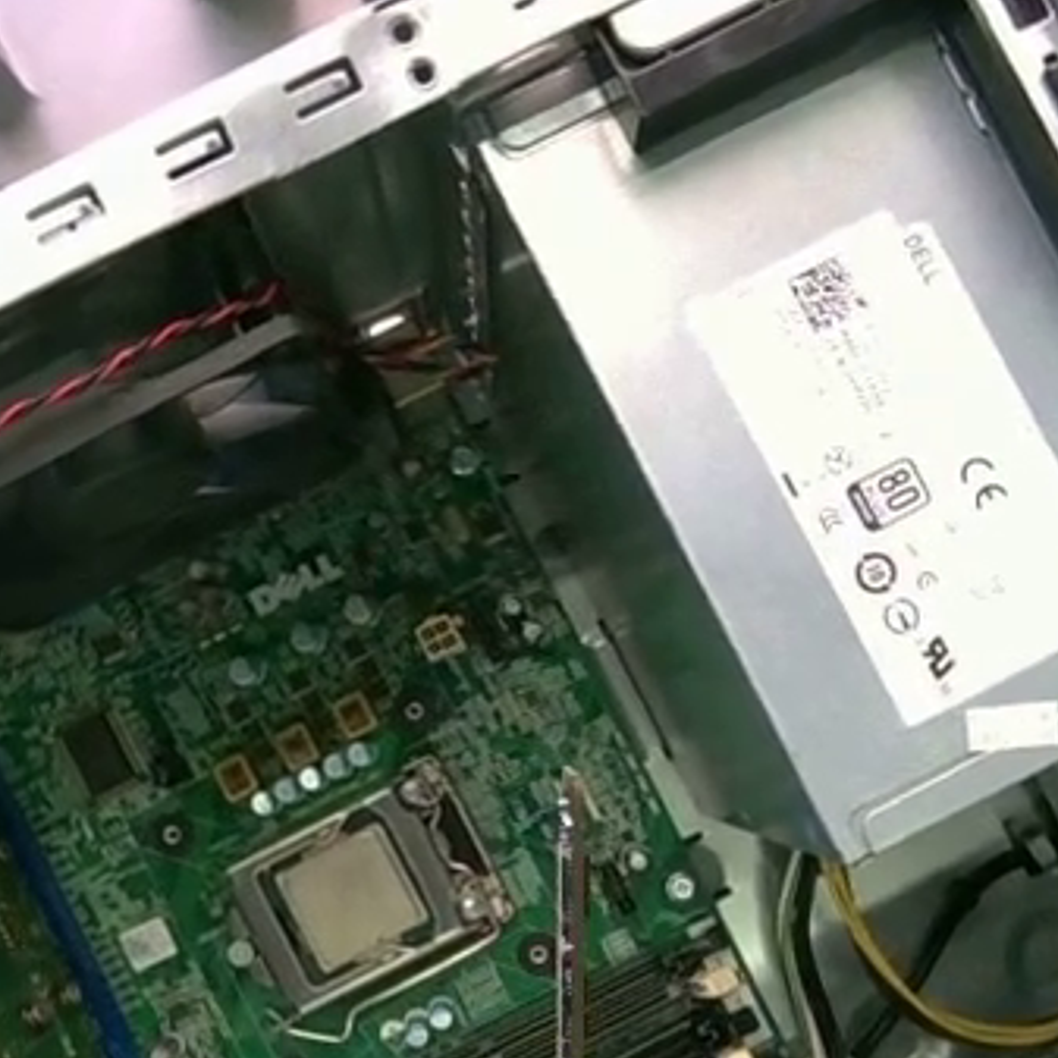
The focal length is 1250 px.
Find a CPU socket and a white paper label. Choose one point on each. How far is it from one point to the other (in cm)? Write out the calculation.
CPU socket: at (381, 890), depth ≈ 33.7 cm
White paper label: at (930, 497), depth ≈ 20.3 cm
Difference in the image plane ≈ 13.1 cm
Depth difference = 33.7 - 20.3 = 13.4 cm
Total distance = √(difference in the image plane² + depth difference²) = √(13.1² + 13.4²) = 18.7 cm
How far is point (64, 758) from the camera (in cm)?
34.4
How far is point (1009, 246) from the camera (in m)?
0.204
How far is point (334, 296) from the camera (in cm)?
27.2
